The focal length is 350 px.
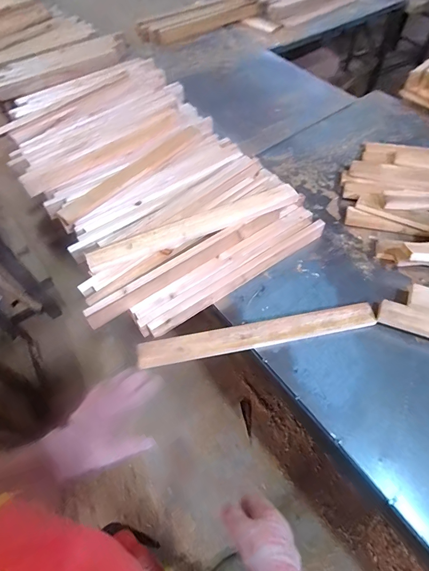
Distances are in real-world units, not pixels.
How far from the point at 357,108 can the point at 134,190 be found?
0.837 meters

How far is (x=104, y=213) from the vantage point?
0.913 meters

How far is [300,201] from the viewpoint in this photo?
91.0cm

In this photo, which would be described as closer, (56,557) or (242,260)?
(56,557)

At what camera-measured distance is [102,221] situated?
2.956 ft

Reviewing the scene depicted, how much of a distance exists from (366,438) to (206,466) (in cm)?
83.8

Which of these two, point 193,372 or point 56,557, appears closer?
point 56,557

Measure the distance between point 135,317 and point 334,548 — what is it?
1086 mm

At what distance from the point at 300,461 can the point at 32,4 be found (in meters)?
2.348

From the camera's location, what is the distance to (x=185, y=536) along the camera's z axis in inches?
46.72

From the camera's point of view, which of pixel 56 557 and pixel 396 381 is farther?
pixel 396 381

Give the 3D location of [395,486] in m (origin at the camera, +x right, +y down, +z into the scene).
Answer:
(0.311, 0.346, 0.597)

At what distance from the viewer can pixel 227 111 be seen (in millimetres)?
1236

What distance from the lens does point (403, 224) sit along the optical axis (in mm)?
875

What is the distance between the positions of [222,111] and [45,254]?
1146 mm

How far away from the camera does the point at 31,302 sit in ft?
4.990

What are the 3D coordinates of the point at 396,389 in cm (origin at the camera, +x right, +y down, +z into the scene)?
(36.0, 20.6, 68.8)

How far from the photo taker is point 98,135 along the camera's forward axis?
1.030 m

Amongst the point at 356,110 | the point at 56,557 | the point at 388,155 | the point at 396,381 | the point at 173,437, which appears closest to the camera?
the point at 56,557

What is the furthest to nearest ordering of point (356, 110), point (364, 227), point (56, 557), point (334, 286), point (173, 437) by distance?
point (173, 437)
point (356, 110)
point (364, 227)
point (334, 286)
point (56, 557)

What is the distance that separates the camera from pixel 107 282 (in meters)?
0.726

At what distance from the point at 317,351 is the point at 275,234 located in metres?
0.294

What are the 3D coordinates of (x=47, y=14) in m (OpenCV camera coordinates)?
(-0.779, -1.265, 1.616)
